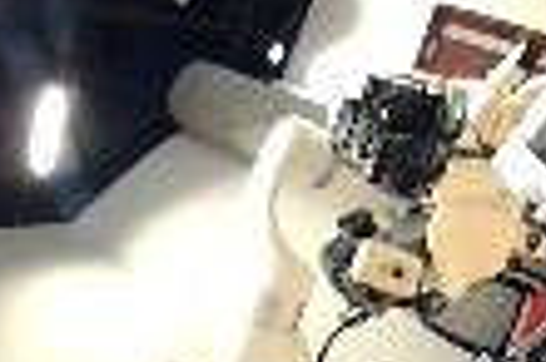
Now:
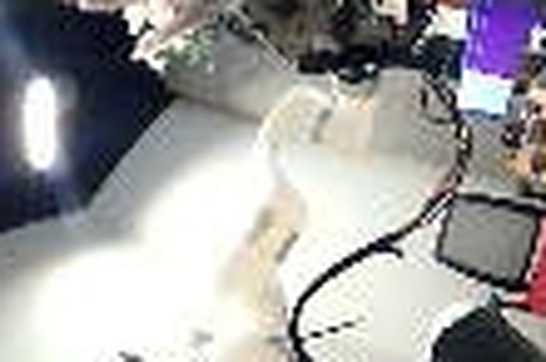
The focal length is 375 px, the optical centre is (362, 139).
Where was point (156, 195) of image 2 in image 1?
[147, 222]
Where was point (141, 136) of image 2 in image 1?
[140, 161]
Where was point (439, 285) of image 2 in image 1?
[421, 346]
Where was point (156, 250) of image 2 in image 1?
[140, 276]
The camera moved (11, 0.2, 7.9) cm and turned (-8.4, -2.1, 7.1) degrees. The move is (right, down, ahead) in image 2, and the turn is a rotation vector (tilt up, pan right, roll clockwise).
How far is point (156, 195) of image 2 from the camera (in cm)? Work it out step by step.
Same point in image 1: (147, 222)
Lens distortion: too large to triangulate
Depth by eye ~ 260.0 cm
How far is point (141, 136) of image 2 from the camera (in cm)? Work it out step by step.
Same point in image 1: (140, 161)
Lens distortion: too large to triangulate
Depth by eye ~ 311.0 cm
